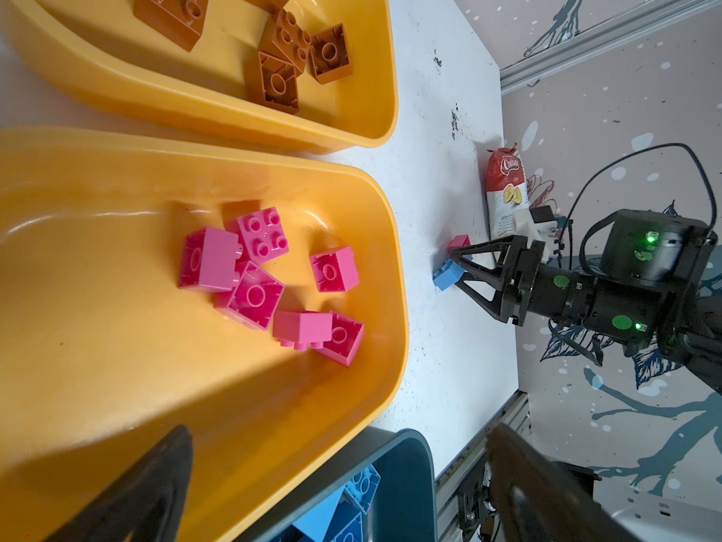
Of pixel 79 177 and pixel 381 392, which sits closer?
pixel 79 177

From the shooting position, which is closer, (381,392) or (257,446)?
(257,446)

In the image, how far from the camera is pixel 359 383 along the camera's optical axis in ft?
0.80

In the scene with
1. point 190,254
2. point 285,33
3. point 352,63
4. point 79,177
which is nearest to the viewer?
point 79,177

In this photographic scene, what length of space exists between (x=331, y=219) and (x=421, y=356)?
0.22 m

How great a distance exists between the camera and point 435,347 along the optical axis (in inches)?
16.91

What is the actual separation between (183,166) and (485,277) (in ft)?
1.13

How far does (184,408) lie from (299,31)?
26.5 cm

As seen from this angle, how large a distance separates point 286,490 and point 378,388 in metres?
0.10

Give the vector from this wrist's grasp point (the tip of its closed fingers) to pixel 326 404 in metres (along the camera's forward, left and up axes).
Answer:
(0.126, 0.019, -0.043)

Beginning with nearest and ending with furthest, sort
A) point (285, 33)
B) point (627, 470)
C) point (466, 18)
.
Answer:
1. point (285, 33)
2. point (466, 18)
3. point (627, 470)

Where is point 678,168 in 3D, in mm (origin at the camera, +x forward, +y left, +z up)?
(604, -583, 177)

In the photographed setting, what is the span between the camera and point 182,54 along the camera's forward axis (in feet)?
0.60

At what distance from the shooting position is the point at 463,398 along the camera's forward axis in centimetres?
49.3

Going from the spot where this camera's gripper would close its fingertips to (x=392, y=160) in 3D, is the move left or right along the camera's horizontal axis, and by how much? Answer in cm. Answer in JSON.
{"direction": "right", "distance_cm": 4.5}

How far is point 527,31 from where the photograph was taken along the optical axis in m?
0.66

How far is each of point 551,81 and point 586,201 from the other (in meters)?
0.28

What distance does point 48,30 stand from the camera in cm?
9.2

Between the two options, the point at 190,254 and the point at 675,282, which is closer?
the point at 190,254

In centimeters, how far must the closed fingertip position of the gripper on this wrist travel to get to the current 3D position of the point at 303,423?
12.0

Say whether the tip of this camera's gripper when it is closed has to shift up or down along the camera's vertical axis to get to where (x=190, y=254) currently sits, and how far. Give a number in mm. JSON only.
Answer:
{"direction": "up", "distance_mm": 58}

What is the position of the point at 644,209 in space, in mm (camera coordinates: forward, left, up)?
(633, -548, 113)

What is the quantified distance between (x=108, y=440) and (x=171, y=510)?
103mm

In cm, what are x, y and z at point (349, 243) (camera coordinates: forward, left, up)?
(26.9, 1.1, 2.3)

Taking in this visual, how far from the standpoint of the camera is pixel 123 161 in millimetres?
115

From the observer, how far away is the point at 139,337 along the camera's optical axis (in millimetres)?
159

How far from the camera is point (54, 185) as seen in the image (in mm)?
117
